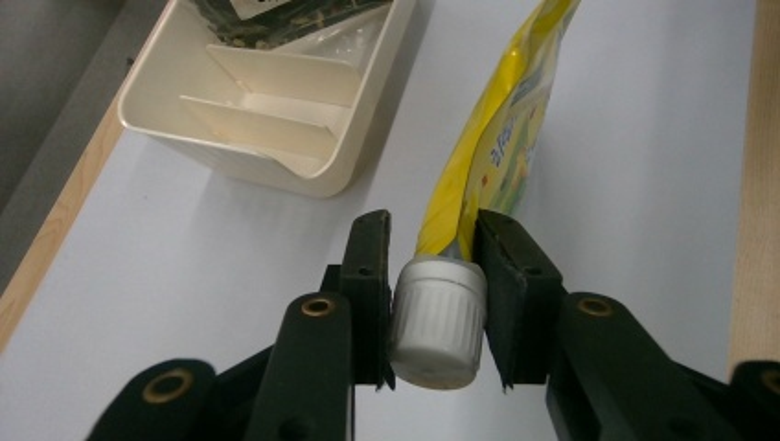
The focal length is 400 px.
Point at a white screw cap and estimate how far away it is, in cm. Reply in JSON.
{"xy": [440, 307], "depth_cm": 8.2}
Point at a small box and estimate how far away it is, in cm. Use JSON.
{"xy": [236, 87], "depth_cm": 34.1}
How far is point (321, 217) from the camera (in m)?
0.304
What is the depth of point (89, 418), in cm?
29.4
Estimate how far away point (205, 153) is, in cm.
25.7
